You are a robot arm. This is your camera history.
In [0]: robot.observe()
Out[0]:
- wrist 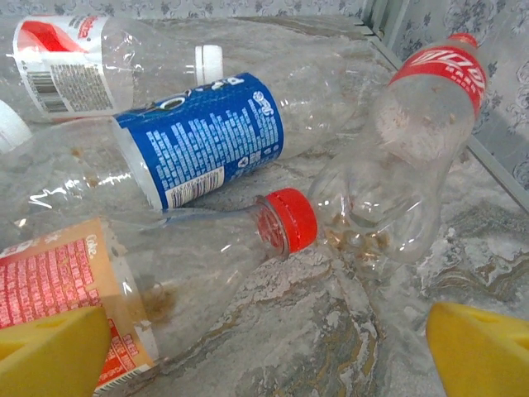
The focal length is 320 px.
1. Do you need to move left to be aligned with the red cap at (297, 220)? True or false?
false
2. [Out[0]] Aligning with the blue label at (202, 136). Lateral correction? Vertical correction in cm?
For the TCP to aim directly at the blue label at (202, 136), the required in-plane correction is 3.2 centimeters left and 3.1 centimeters up.
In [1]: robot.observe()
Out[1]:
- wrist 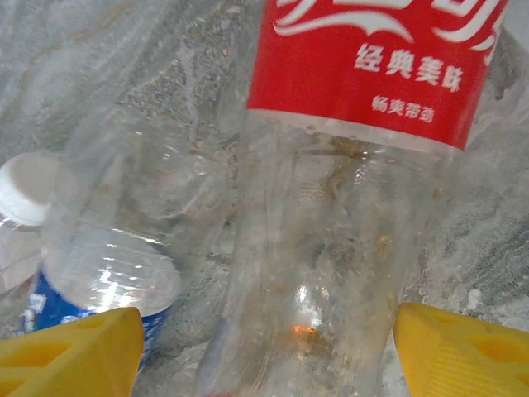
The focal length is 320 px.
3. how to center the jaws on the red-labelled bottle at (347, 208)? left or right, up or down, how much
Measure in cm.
For a straight-on approach to the red-labelled bottle at (347, 208), shift the end effector 3.2 centimeters right and 1.3 centimeters up.
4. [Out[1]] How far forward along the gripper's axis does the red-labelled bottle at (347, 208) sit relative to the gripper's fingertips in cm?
The fingertips would draw even with the red-labelled bottle at (347, 208) after a forward move of 4.7 centimeters.
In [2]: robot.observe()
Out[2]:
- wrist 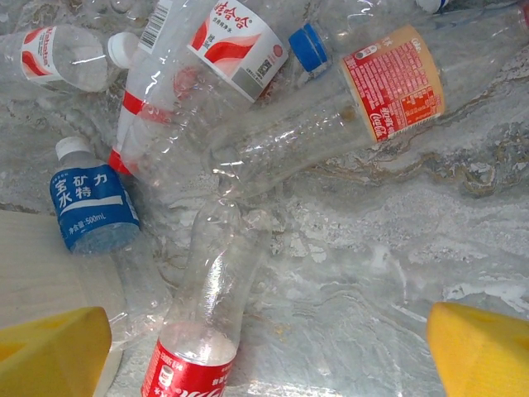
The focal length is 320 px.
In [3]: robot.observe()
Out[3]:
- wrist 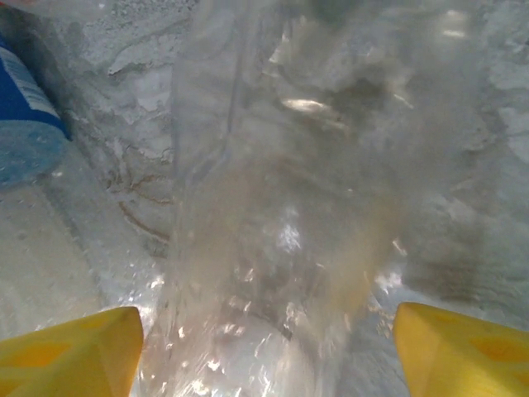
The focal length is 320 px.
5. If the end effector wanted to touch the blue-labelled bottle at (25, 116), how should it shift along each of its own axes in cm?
The arm brings its fingertips to the blue-labelled bottle at (25, 116) by translating the gripper 9.7 centimeters left, 4.7 centimeters up and 6.2 centimeters forward.
